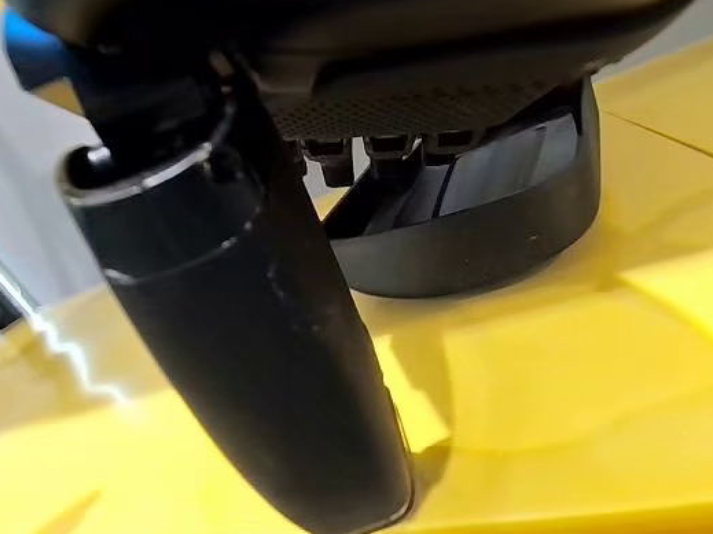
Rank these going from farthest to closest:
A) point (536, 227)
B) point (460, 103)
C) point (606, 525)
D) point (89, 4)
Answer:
point (536, 227), point (606, 525), point (460, 103), point (89, 4)

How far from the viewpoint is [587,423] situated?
114mm

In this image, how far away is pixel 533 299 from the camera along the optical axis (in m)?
0.166

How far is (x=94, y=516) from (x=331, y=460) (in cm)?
16.2

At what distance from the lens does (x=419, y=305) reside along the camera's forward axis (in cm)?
19.2

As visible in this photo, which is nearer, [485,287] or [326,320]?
[326,320]

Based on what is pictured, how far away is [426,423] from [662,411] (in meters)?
0.063

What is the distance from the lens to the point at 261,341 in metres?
0.059

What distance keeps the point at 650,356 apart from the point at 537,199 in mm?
71

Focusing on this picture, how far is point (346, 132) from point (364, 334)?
37 millimetres

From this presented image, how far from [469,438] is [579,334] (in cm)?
5.5

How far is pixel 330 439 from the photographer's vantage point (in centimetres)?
7.0

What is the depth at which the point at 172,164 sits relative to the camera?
0.164 feet

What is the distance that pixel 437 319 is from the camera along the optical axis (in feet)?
0.582

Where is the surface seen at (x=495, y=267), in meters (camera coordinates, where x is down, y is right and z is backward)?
(0.000, 0.058, -0.176)

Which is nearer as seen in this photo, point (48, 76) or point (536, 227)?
point (48, 76)

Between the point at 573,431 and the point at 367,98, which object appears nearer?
the point at 367,98

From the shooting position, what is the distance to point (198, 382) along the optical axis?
62mm

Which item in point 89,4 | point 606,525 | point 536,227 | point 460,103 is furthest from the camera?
point 536,227

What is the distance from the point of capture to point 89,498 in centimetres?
18.1

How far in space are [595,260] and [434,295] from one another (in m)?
0.066

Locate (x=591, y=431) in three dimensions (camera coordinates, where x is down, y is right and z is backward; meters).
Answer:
(0.045, 0.063, -0.112)

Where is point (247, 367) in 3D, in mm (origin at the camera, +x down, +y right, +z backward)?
(15, -16, -60)
